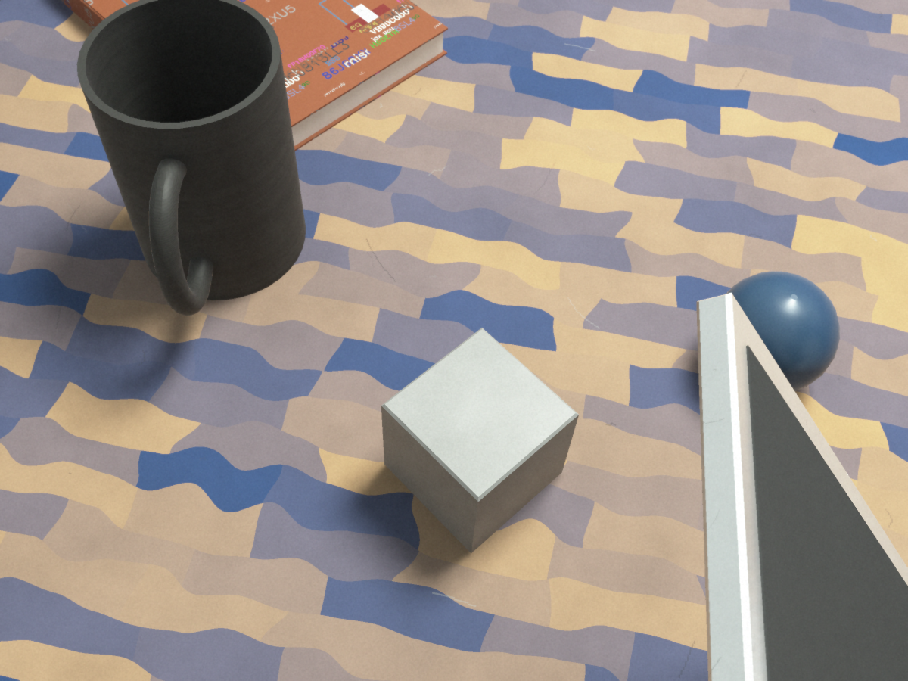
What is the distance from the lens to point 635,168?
488 millimetres

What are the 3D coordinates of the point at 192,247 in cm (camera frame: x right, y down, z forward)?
(-10.7, -3.8, 40.6)

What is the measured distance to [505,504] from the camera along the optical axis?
366 mm

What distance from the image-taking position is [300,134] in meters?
0.484

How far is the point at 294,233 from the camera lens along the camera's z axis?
1.434ft

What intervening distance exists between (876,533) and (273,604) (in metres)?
0.208

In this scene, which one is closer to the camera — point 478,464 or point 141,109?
point 478,464

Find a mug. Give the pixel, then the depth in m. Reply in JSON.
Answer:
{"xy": [200, 157], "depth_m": 0.364}

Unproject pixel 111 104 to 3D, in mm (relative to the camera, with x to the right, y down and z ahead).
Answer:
(-137, -94, 397)

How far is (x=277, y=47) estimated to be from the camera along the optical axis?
374 mm

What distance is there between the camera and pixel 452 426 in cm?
35.1

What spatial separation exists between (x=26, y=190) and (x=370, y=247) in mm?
166

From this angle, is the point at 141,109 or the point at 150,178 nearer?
the point at 150,178

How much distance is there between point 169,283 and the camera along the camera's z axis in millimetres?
365

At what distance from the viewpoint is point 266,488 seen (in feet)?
1.279

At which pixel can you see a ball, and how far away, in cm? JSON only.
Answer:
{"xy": [791, 322], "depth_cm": 38.3}

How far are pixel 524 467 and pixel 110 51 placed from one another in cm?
22.6

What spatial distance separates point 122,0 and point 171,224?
224mm

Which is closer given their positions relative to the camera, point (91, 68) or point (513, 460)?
point (513, 460)
